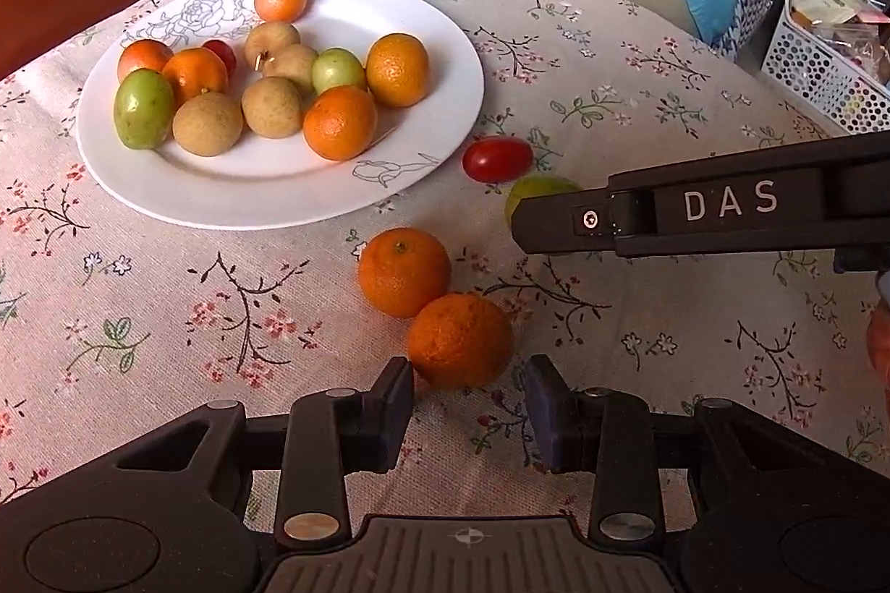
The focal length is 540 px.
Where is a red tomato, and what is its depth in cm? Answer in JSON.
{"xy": [492, 159], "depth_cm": 22.5}
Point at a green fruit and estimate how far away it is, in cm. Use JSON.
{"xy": [142, 106], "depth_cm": 18.3}
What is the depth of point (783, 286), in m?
0.229
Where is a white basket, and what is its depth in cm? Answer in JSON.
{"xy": [797, 61], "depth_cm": 101.0}
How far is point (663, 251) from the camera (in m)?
0.105
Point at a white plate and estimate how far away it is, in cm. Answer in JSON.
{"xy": [263, 185], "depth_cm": 20.2}
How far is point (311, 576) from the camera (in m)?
0.048
